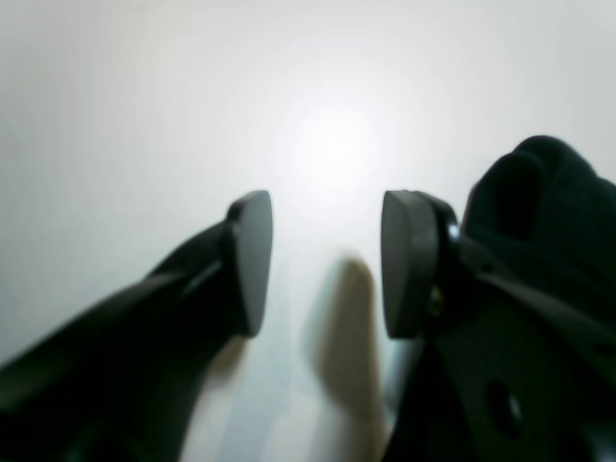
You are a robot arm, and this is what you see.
How far does the spot at pixel x=441, y=138 lie from the point of view of this shot in cm? Leave out the unit.

17.0

How far is the spot at pixel x=118, y=137 from where the picture was taken in cm? Leave out the unit.

15.7

Tell me how far into the scene the spot at pixel x=124, y=151 sits, measured from the camera. Give it in cm. Leave out the unit.

15.5

